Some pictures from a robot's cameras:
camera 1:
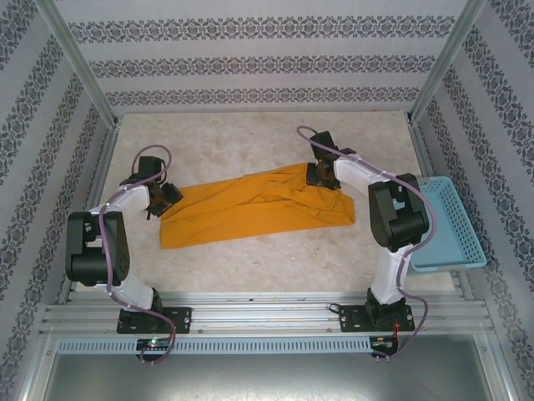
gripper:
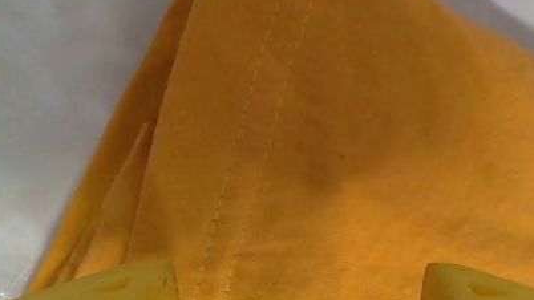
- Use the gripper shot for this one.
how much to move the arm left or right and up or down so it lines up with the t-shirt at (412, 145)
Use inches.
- Move the gripper 1.0 inches right and 0.4 inches up.
